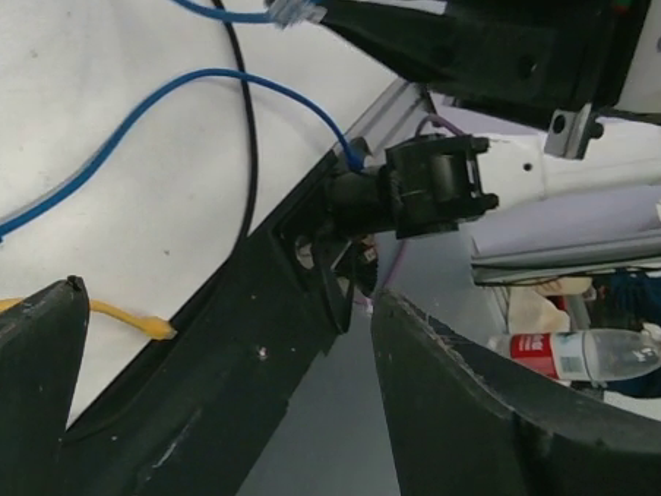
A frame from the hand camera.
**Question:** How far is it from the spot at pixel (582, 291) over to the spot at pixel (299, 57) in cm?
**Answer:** 82.6

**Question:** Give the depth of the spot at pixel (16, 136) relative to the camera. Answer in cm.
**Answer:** 34.5

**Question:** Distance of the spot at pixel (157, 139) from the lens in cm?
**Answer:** 43.8

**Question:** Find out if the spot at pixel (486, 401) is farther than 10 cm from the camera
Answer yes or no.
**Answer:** no

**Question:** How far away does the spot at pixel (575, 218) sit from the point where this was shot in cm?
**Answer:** 85.0

